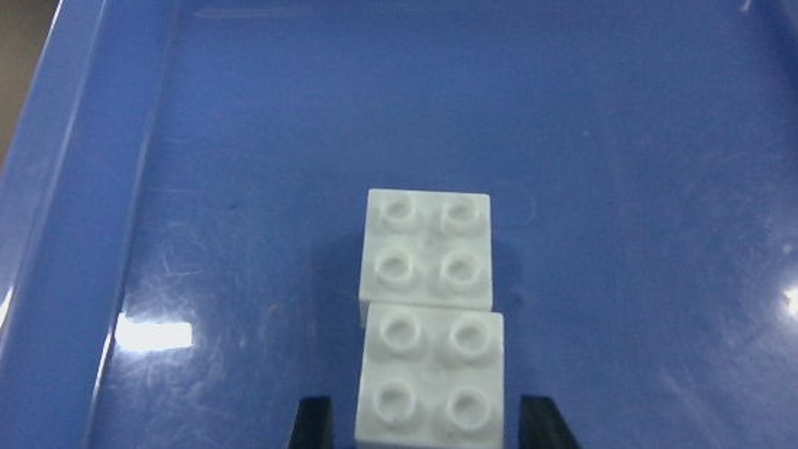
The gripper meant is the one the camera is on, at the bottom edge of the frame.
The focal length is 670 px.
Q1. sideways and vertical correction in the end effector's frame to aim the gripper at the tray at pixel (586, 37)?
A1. Right 0.060 meters and up 0.106 meters.

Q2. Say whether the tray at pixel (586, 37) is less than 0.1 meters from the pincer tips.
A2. No.

